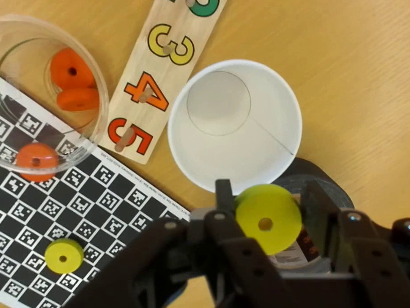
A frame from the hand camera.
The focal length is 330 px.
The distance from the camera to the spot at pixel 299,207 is 15.8 cm.
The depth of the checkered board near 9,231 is 32.7 cm.
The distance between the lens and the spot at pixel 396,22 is 30.1 cm.
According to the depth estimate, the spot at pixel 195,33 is 28.2 cm from the camera.
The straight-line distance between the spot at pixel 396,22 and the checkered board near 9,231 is 41.8 cm.
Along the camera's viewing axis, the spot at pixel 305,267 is 32.3 cm out.
